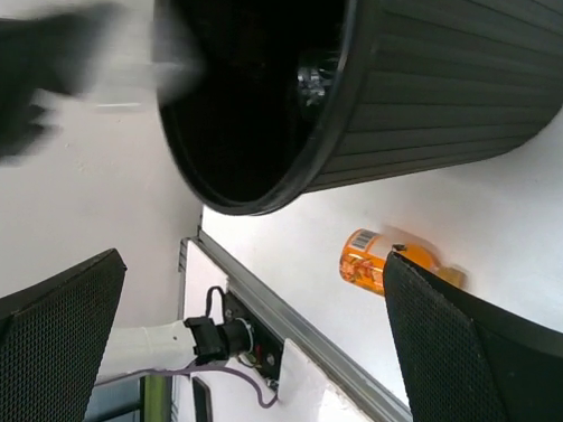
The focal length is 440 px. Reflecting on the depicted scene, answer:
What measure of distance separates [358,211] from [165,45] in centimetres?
31.1

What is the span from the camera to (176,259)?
105.1cm

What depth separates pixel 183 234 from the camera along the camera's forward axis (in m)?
1.035

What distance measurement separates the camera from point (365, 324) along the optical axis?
0.569 m

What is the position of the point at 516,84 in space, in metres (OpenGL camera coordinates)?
(0.163, 0.088, -0.305)

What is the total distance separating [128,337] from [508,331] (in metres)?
0.626

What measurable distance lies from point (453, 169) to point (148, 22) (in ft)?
1.037

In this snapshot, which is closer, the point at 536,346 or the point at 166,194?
the point at 536,346

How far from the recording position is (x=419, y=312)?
0.115 metres

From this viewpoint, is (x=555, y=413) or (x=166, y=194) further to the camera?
(x=166, y=194)

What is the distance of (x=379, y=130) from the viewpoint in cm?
23.7

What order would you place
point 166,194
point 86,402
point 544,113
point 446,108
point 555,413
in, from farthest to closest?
point 166,194 → point 544,113 → point 446,108 → point 86,402 → point 555,413

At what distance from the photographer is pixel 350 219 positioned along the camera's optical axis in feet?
1.877

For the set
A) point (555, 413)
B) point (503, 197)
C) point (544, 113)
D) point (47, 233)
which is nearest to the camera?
point (555, 413)

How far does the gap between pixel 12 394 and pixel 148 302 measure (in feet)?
3.343

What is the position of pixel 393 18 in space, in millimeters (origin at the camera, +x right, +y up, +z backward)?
(52, 90, -205)

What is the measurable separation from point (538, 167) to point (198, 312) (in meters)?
0.796

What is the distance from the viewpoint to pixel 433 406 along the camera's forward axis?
4.14 inches

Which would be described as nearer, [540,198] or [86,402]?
[86,402]

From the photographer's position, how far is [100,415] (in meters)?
3.683

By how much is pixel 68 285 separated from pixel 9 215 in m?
0.824

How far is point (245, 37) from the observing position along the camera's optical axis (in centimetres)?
38.6

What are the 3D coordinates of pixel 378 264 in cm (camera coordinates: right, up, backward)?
(10.1, -5.6, -45.7)
